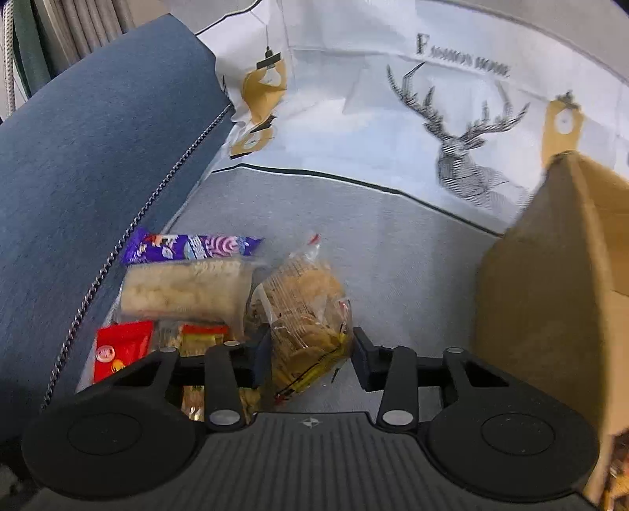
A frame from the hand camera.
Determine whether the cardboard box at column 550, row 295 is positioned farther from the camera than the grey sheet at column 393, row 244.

no

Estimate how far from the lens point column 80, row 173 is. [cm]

15.4 centimeters

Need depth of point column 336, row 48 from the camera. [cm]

28.7 centimeters

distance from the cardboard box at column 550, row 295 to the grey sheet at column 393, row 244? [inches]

5.1 inches

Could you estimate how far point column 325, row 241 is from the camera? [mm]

227 millimeters

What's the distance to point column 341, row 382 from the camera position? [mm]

177 millimeters

